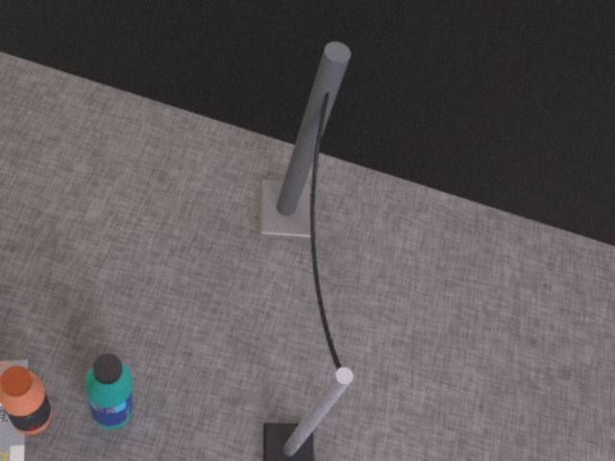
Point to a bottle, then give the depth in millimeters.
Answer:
(24,400), 810 millimeters

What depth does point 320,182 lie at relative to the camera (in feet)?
3.79

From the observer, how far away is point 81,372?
0.95 meters

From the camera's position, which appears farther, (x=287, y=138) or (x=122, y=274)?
(x=287, y=138)

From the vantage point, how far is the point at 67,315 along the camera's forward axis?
0.98 metres

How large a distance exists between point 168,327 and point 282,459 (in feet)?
0.74

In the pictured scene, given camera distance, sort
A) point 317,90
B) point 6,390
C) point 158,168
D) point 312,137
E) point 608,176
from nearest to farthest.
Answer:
point 6,390 → point 317,90 → point 312,137 → point 158,168 → point 608,176

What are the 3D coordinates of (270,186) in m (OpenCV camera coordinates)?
(-0.054, -0.064, 1.116)

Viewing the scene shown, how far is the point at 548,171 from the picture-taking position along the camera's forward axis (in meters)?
2.34

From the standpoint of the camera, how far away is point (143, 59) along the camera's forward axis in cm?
224.9

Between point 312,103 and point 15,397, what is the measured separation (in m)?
0.46

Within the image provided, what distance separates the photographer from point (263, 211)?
1.09 metres

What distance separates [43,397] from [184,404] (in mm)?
181

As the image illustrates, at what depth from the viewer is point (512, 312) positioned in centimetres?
111.0

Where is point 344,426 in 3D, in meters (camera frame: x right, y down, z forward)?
(0.048, 0.253, 0.981)

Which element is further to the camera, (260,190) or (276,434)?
(260,190)

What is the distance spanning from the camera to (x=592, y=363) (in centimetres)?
109.5

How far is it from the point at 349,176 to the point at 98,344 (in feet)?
1.47
